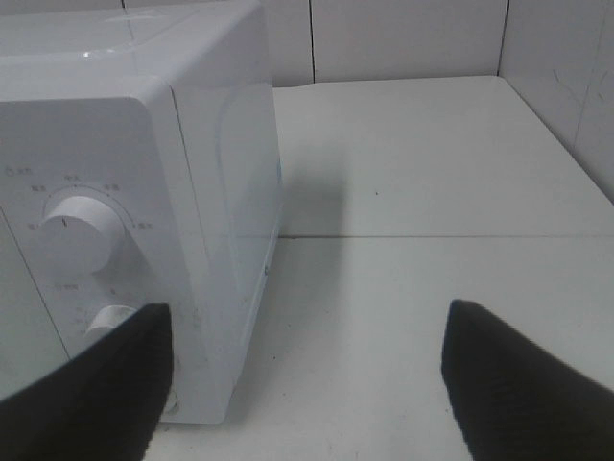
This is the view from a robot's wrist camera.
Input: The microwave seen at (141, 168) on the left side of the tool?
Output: yes
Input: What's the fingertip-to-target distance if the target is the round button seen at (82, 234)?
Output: 16.0cm
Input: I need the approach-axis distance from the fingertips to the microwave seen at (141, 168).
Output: 12.4cm
